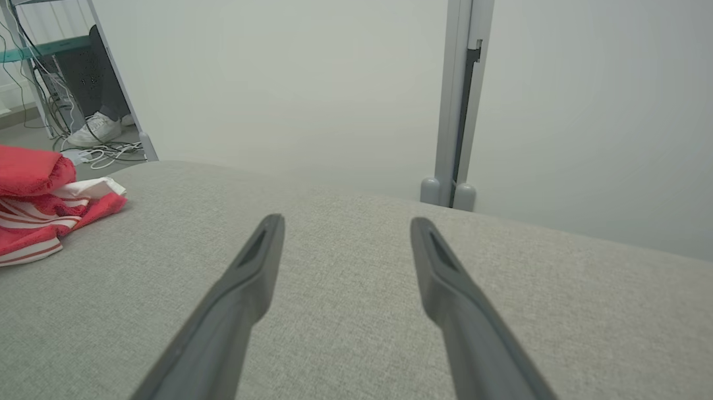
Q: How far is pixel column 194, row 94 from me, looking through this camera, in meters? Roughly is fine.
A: approximately 0.86 meters
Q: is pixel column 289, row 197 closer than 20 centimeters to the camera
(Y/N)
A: N
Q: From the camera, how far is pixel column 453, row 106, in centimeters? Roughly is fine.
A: approximately 58 centimeters
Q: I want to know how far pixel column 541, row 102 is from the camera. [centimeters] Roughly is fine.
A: approximately 51 centimeters
